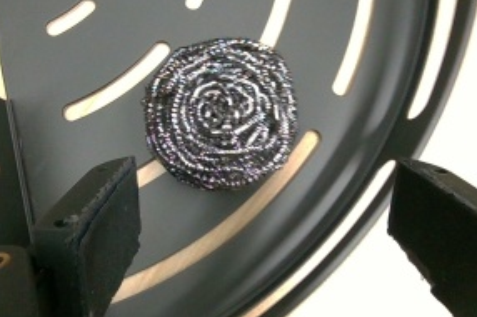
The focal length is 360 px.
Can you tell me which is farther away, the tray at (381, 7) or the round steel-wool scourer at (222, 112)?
the tray
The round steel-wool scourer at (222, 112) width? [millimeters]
54 millimeters
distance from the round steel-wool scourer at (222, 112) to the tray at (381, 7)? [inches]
4.3 inches
